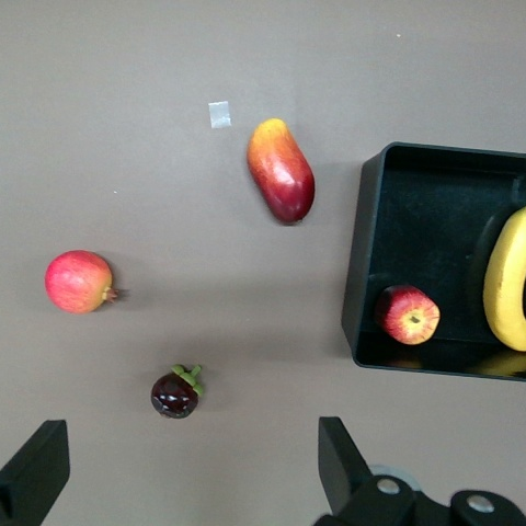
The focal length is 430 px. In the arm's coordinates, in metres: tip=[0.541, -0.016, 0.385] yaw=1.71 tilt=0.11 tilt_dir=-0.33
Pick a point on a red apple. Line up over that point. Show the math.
Red apple: pixel (408, 315)
Going straight down, the gripper lands at: (229, 260)
Error right in the image: about 0.209 m
Error up in the image: about -0.056 m
Image right, in the arm's axes = (cos(yaw), sin(yaw)) = (cos(1.71), sin(1.71)) = (-0.139, 0.990)
Image up, in the arm's axes = (-sin(yaw), cos(yaw)) = (-0.990, -0.139)
Move = error right * image right + error up * image up = 0.209 * (-0.139, 0.990) + (-0.056) * (-0.990, -0.139) = (0.026, 0.215) m
Target = tip + move = (0.541, -0.016) + (0.026, 0.215) = (0.567, 0.199) m
Distance to move = sqrt(0.026^2 + 0.215^2) = 0.217 m
Already lined up (within 0.02 m)? 0.217 >= 0.02, so no
